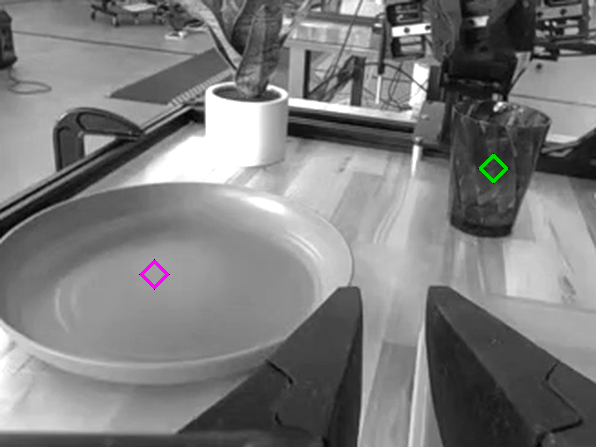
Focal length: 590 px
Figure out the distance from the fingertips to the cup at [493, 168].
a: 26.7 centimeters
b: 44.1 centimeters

b

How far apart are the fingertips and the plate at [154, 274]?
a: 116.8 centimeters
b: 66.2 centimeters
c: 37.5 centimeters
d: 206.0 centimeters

c

